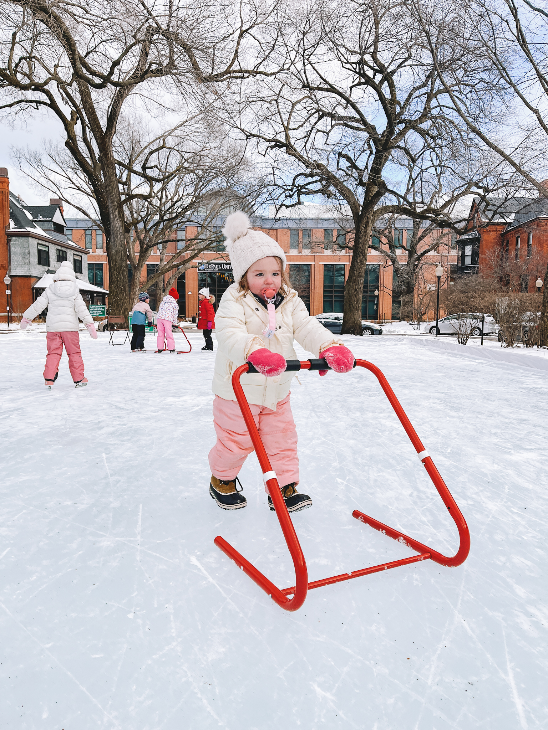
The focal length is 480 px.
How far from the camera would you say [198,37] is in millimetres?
10797

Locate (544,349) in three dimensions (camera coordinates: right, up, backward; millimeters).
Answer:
(5717, 320, -10070)

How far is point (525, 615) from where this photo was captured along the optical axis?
1.62 m

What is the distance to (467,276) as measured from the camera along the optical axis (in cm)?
3250

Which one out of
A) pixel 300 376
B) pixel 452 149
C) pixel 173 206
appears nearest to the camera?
pixel 300 376

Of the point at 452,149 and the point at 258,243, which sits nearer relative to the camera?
the point at 258,243

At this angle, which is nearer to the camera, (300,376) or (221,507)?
(221,507)

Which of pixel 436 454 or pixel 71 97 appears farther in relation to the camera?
pixel 71 97

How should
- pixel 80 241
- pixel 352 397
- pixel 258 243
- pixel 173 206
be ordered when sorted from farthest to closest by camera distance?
pixel 80 241 → pixel 173 206 → pixel 352 397 → pixel 258 243

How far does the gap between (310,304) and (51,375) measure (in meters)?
44.5

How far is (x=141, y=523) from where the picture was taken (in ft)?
7.43

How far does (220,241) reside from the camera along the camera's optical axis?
25.5 metres

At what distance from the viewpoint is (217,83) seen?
1227 cm

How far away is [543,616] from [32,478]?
2633mm

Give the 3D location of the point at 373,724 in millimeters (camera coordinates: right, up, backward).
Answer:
(245, -890, -1181)

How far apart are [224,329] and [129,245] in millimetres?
23233

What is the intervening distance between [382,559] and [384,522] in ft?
1.16

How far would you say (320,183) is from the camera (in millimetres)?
15242

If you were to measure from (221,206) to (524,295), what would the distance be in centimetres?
1131

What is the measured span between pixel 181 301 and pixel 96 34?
38.6m

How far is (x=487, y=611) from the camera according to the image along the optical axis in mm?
1642

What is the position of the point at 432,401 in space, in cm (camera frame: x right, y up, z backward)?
(179, -41, -538)

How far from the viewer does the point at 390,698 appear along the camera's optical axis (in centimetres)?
126
